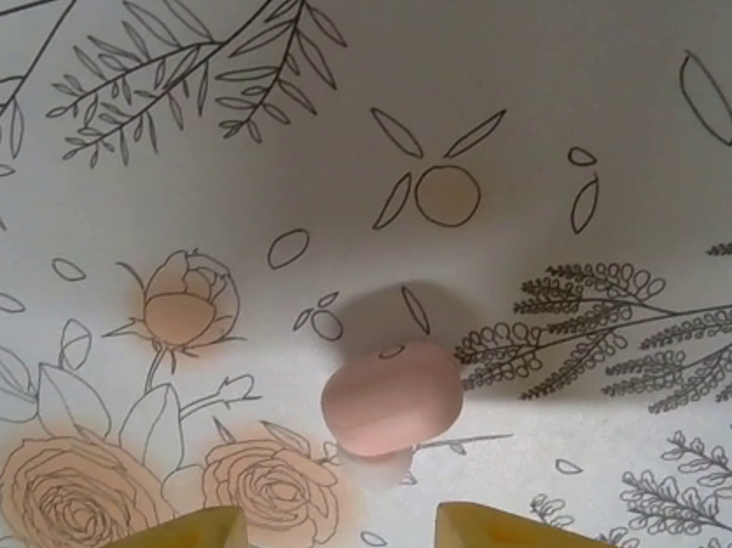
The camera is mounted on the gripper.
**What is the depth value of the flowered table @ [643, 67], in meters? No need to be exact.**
0.09 m or so.

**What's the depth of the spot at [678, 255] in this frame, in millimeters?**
Somewhere near 96 mm.

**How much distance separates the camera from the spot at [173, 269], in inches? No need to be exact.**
The camera is 4 in from the spot at [173, 269].

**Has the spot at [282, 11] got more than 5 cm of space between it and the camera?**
yes

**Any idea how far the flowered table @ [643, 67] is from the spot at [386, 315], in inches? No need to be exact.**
My estimate is 2 in.

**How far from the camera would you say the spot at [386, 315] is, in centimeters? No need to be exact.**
Somewhere near 11 cm.

